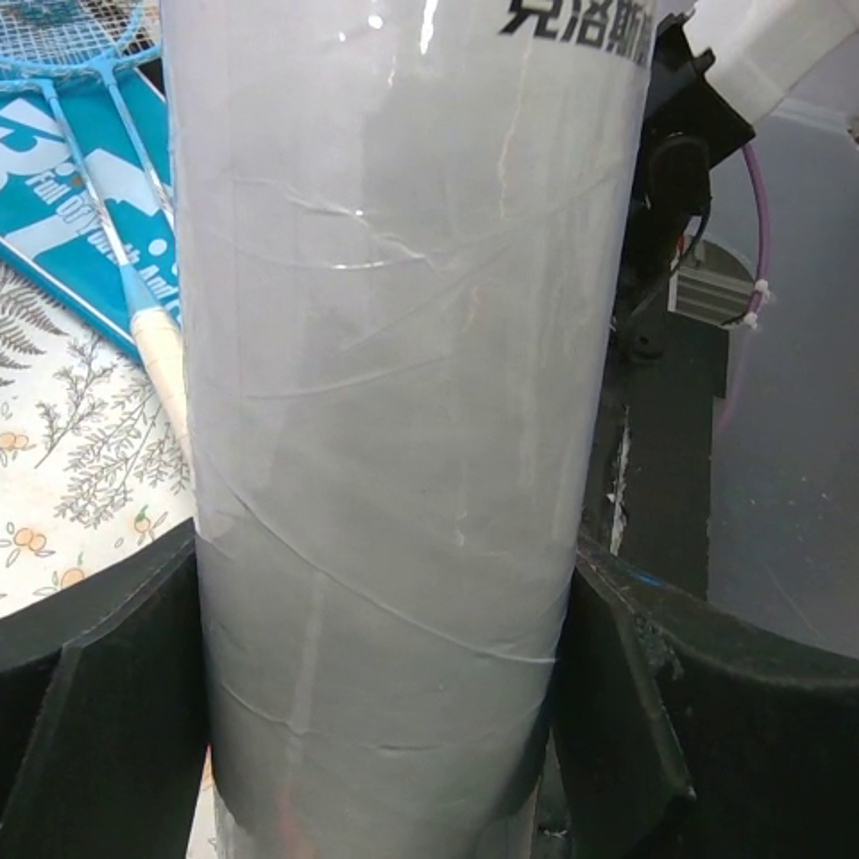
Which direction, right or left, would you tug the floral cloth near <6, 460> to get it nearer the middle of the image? right
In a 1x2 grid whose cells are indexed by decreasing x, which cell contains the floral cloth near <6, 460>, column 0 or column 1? column 1
